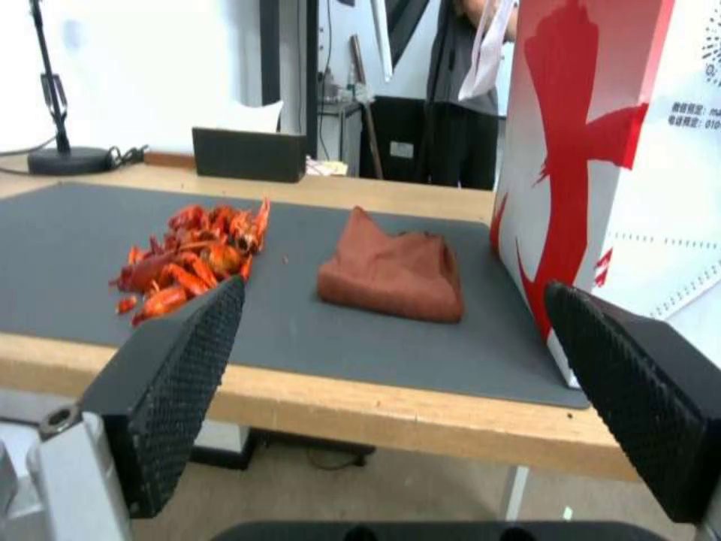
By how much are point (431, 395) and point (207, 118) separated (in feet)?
2.819

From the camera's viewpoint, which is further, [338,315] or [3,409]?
[3,409]

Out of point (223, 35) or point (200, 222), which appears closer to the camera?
point (200, 222)

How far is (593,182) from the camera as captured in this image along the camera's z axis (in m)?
0.271

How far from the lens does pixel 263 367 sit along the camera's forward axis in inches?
11.40

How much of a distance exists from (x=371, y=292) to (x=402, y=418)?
12.7cm

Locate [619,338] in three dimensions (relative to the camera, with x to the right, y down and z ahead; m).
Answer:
(0.065, 0.013, 0.091)

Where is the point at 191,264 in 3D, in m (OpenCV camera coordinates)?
(-0.174, -0.006, 0.374)

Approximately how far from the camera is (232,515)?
1.055 m

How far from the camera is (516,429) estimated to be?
25.4 cm

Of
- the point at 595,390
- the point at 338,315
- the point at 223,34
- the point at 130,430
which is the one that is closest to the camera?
the point at 130,430

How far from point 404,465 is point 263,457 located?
47.0cm

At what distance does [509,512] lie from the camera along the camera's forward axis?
1014 millimetres

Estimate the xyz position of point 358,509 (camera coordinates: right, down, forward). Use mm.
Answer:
(-6, 531, 1085)

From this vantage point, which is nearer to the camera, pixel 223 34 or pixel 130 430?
pixel 130 430

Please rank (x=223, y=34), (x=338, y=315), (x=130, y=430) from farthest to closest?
1. (x=223, y=34)
2. (x=338, y=315)
3. (x=130, y=430)

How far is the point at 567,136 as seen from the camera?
0.984ft

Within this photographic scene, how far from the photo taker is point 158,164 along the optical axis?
85.8 cm

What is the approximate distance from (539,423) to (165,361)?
0.842 ft

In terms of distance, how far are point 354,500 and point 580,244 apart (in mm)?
1000

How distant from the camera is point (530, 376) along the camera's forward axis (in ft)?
0.987

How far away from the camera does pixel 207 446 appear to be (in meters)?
1.169

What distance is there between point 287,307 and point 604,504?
1.235 meters
